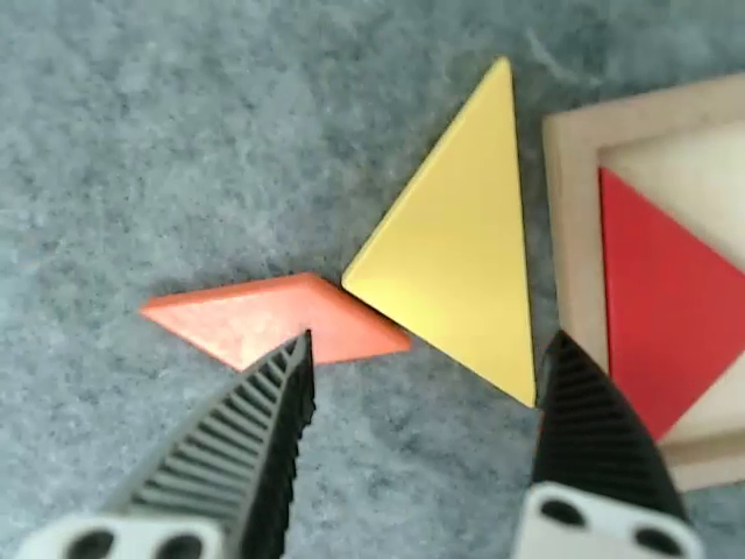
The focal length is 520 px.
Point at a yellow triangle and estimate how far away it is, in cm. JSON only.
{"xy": [440, 267], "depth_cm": 13.9}
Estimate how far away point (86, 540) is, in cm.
7.0
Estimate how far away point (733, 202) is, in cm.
14.3
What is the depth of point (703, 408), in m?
0.165
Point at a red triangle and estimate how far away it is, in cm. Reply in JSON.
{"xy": [673, 294], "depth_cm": 14.3}
